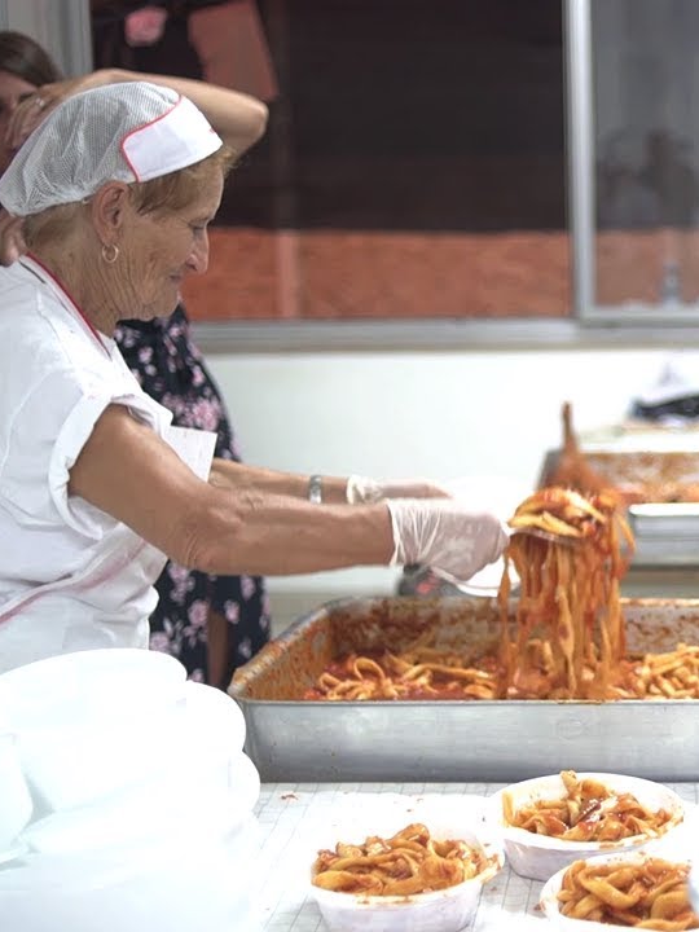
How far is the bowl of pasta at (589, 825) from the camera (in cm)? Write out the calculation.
Endpoints: (504, 856), (680, 798)
Actual size ≈ 23.7 cm
Size in pixels = √((680 − 504)² + (856 − 798)²) = 185 px
Focal length ≈ 1500 px
Distance from the camera = focal length × actual size / size in pixels = 1500 × 23.7 / 185 = 192.2 cm
